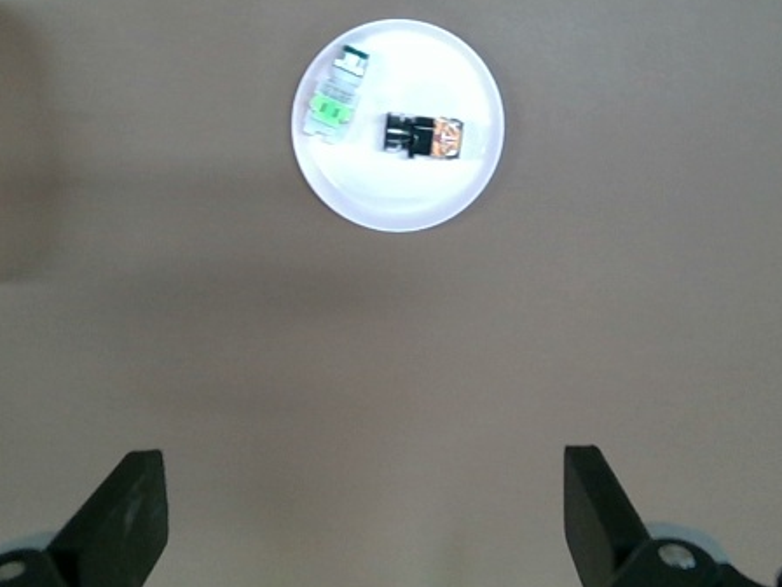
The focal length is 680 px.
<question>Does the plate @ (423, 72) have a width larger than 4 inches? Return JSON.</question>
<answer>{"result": true}</answer>
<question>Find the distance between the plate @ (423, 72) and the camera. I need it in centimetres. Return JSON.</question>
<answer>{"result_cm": 59.5}</answer>
